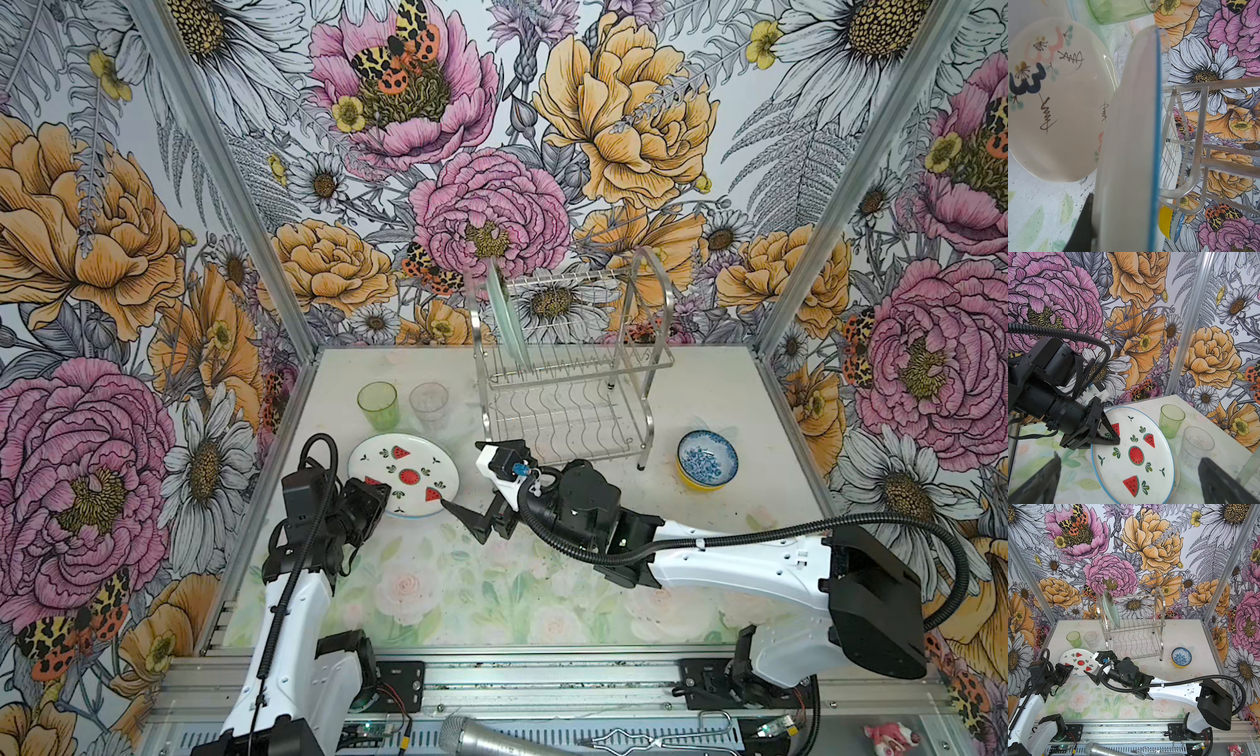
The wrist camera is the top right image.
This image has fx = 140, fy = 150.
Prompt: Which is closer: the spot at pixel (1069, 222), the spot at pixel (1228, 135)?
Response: Weighing the spot at pixel (1069, 222) against the spot at pixel (1228, 135) for camera distance, the nearer is the spot at pixel (1069, 222).

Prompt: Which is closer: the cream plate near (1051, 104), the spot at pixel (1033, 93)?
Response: Weighing the cream plate near (1051, 104) against the spot at pixel (1033, 93) for camera distance, the nearer is the spot at pixel (1033, 93).

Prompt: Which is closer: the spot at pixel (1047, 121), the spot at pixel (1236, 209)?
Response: Weighing the spot at pixel (1047, 121) against the spot at pixel (1236, 209) for camera distance, the nearer is the spot at pixel (1047, 121).

